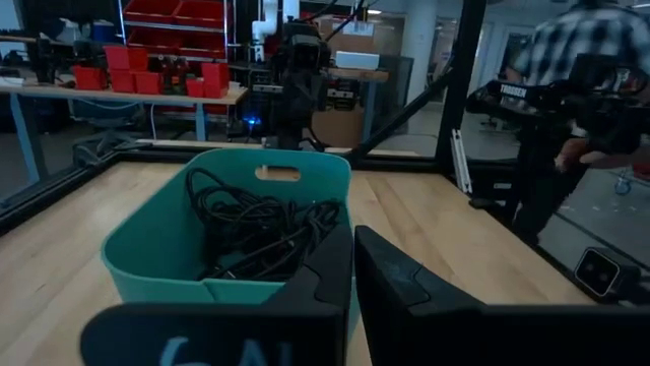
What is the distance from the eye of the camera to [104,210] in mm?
500

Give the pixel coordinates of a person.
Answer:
(589, 39)

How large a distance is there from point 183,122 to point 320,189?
12.805 feet

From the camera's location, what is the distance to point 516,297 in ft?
1.259

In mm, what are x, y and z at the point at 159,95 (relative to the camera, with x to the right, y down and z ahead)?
(-1075, -587, 2102)

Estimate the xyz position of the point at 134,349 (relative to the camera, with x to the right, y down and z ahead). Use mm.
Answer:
(-20, 17, 35)

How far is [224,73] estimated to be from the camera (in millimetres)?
2340

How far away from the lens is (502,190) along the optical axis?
2.675 feet

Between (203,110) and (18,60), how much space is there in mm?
1310

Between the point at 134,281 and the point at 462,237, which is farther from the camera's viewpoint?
the point at 462,237

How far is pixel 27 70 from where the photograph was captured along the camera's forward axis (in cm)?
223.4

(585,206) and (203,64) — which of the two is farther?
(585,206)

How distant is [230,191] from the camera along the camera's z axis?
38.3 centimetres

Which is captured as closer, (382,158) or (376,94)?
(382,158)

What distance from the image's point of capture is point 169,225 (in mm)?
307

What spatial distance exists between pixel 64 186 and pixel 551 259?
76.5 cm

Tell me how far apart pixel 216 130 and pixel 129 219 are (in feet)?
12.167

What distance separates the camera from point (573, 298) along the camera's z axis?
0.388 m
